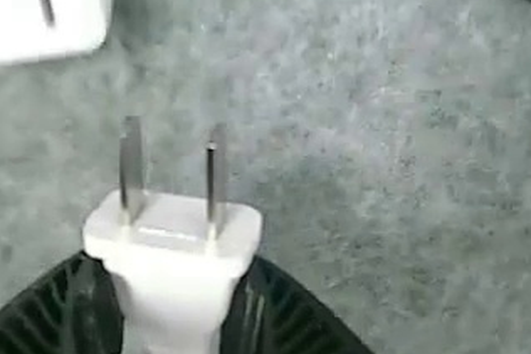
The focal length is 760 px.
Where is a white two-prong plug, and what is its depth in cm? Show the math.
Position in the image: (175, 252)
Endpoints: (85, 240), (234, 288)
Apparent span = sqrt((234 - 85)^2 + (288 - 240)^2) = 157 px
True span ≈ 2.5 cm
Distance = focal length * true span / apparent span = 760 * 2.5 / 157 = 12.1 cm
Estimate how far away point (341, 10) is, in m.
0.152
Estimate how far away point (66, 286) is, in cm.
11.6
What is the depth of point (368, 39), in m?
0.155
